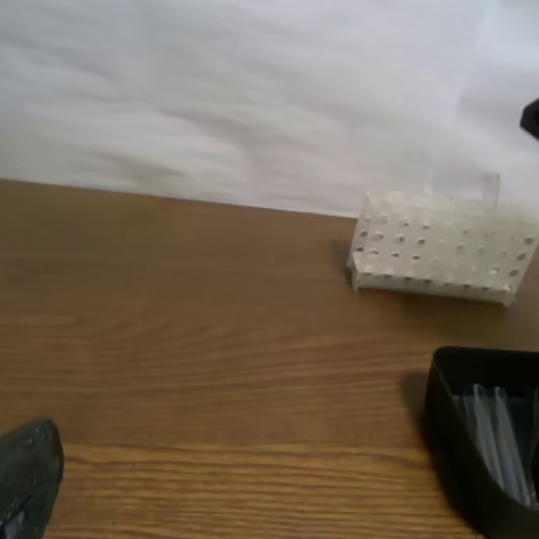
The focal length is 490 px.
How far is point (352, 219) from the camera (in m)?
0.666
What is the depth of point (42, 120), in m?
0.564
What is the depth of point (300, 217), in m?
0.645
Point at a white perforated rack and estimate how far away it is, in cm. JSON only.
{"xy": [445, 246], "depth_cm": 49.1}
